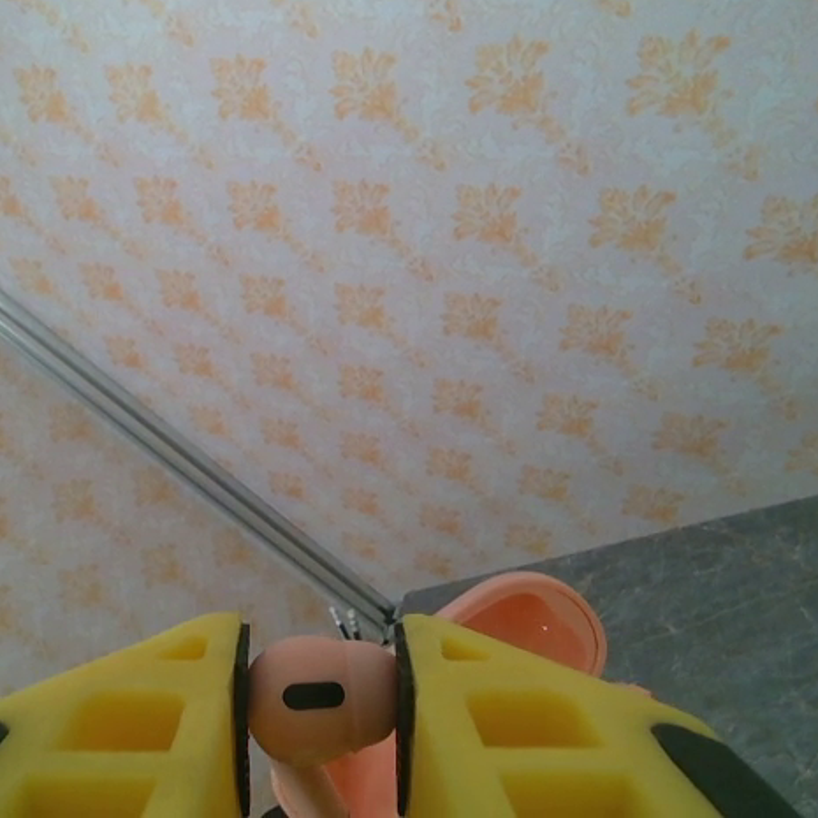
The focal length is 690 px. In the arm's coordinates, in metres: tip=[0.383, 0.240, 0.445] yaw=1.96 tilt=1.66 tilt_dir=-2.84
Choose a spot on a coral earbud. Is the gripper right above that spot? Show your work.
Coral earbud: at (322, 693)
Going straight down, the gripper lands at: (329, 648)
Gap right in the picture ≈ 0.000 m
Gap up in the picture ≈ -0.009 m
Picture right, in the arm's axes = (cos(yaw), sin(yaw)) = (cos(1.96), sin(1.96)) = (-0.379, 0.925)
Picture up, in the arm's axes = (-sin(yaw), cos(yaw)) = (-0.925, -0.379)
Move = gap right × picture right + gap up × picture up = 0.000 × (-0.379, 0.925) + (-0.009) × (-0.925, -0.379) = (0.008, 0.003) m
Goal = tip + move = (0.383, 0.240) + (0.008, 0.003) = (0.391, 0.243) m
Distance to move = √(0.008² + 0.003²) = 0.009 m
Lined up (within 0.02 m)? 0.009 < 0.02, so yes
